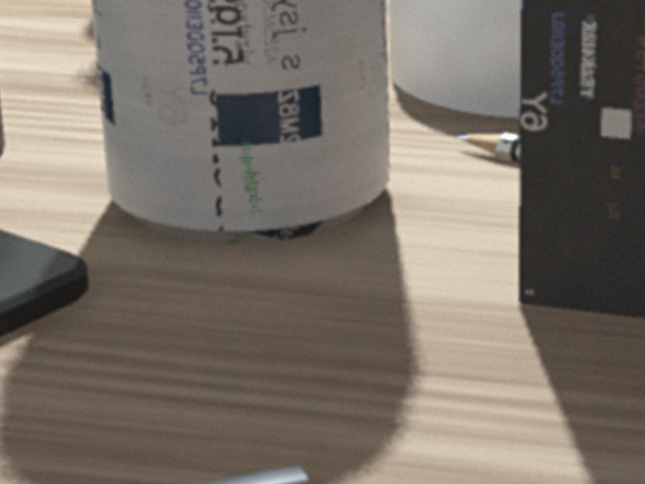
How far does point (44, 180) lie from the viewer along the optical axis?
48.8cm

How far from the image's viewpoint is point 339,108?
0.43m

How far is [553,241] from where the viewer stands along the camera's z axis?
15.44 inches

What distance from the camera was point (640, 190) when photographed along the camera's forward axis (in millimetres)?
380

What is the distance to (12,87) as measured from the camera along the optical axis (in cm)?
56.6

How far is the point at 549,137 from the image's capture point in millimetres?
383
